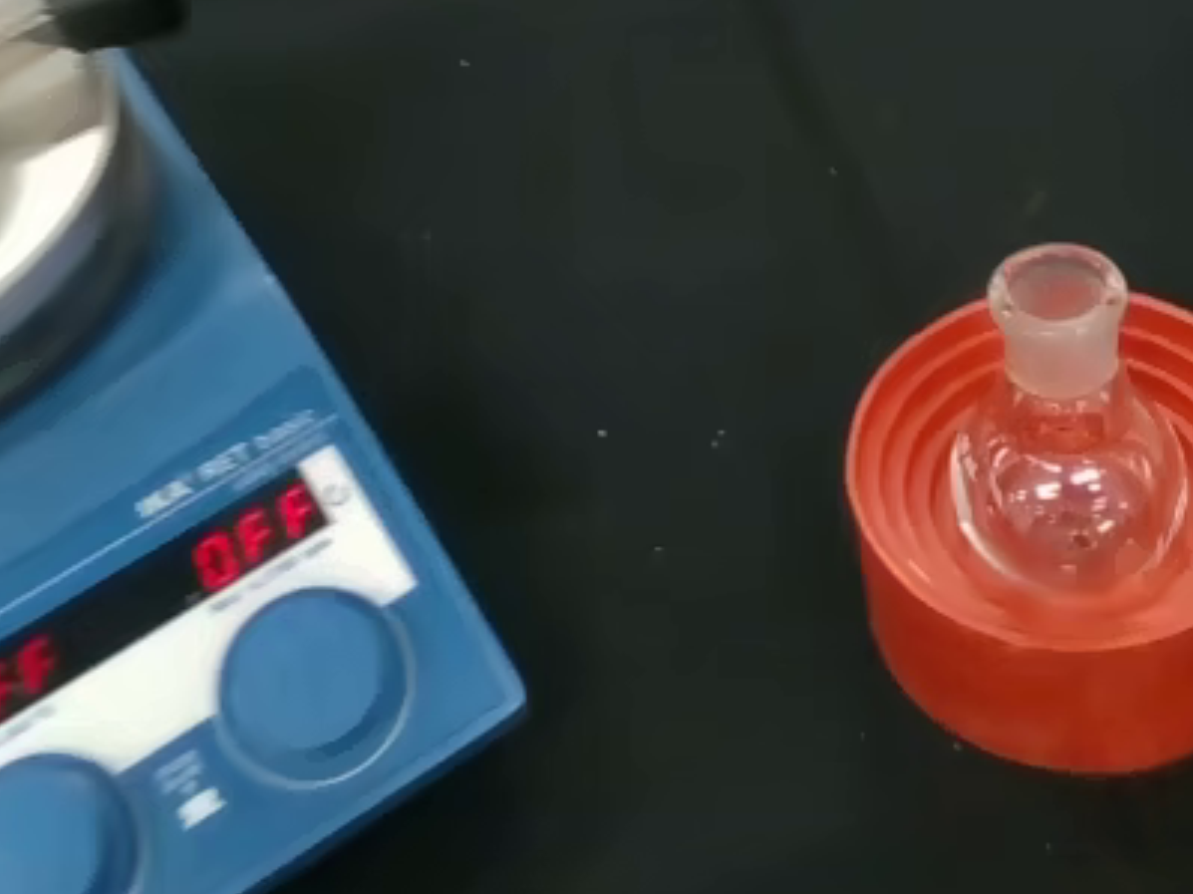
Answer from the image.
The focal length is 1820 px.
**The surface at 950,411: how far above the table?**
4.2 cm

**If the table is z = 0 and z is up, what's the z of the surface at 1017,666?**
4.3 cm

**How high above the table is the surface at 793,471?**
0.0 cm

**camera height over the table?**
37.6 cm

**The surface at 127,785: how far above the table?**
3.8 cm

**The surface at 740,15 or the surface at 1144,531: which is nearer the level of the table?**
The surface at 740,15

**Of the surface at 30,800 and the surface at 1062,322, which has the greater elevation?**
The surface at 1062,322

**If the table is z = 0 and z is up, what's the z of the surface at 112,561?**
5.0 cm

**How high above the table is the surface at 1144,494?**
4.9 cm

